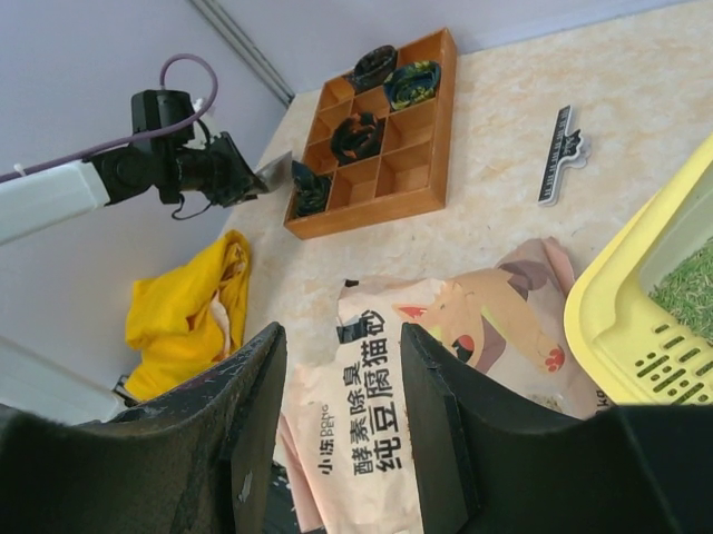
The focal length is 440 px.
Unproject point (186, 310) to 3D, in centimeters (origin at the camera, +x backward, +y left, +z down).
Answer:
(-67.0, 26.1, 6.2)

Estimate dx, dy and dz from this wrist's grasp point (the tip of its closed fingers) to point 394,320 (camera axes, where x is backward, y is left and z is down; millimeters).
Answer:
(-280, -41, 29)

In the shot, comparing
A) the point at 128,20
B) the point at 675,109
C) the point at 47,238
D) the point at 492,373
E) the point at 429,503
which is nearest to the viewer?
the point at 429,503

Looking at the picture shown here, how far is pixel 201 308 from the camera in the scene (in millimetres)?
683

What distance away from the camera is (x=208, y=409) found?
0.075 m

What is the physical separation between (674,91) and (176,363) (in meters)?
0.764

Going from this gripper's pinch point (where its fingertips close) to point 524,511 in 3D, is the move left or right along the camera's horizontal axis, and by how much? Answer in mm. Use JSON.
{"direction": "right", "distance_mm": 25}

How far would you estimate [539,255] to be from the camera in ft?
1.487

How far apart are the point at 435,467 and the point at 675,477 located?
2.63 inches

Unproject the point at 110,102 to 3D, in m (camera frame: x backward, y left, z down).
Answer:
(-0.790, 0.449, -0.307)

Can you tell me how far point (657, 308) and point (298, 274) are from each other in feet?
1.634

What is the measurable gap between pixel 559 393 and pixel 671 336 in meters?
0.094

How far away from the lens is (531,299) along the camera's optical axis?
0.398 m

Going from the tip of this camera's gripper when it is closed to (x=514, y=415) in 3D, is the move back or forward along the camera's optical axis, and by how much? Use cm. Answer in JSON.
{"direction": "back", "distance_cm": 7.7}

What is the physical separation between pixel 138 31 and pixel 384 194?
589mm

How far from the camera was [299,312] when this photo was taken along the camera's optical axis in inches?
26.00

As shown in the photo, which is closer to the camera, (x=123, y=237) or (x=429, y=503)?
(x=429, y=503)

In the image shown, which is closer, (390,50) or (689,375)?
(689,375)

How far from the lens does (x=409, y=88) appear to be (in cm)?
69.2

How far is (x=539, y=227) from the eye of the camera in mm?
504

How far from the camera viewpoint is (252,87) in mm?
1010

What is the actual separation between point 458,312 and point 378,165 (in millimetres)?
334

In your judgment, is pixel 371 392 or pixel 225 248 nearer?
pixel 371 392

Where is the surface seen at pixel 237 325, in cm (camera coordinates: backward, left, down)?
(-70.4, 19.1, 8.8)

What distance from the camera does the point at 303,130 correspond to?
3.027ft

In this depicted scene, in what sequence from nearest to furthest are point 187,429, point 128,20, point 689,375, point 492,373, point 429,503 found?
1. point 187,429
2. point 429,503
3. point 689,375
4. point 492,373
5. point 128,20

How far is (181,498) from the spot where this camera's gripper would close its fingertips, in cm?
9.4
